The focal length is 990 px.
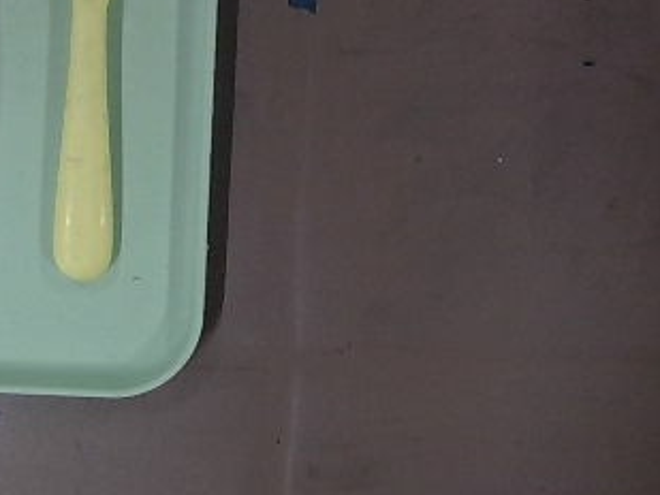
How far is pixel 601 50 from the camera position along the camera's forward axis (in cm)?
37.6

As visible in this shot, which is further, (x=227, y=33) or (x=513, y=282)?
(x=513, y=282)

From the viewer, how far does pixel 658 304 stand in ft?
1.295

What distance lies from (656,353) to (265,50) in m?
0.192

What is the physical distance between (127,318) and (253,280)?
0.051 metres

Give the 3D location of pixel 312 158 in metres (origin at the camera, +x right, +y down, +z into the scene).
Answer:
(-0.007, -0.033, 0.374)

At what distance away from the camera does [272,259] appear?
0.379 metres

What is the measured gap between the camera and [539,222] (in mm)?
385

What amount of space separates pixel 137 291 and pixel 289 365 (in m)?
0.066

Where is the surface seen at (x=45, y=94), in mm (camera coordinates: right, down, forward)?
(-105, -56, 361)

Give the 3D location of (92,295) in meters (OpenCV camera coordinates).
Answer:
(-0.090, 0.018, 0.374)

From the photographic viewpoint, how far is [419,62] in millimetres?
371

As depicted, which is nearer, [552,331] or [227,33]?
[227,33]

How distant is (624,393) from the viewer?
15.73 inches

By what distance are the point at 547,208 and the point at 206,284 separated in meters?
0.133

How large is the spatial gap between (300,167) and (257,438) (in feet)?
0.355

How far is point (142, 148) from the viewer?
367 mm

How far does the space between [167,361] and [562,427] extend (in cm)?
15.8

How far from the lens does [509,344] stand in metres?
0.392

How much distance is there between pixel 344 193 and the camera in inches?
14.84
